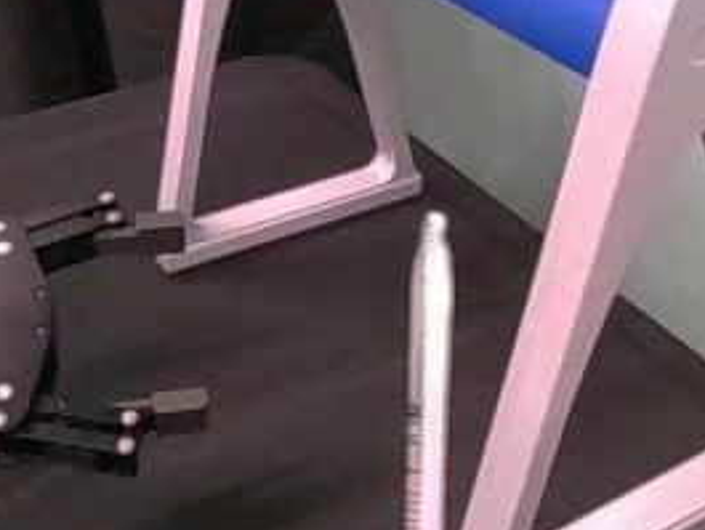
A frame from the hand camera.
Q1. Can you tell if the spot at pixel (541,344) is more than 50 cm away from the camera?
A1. No

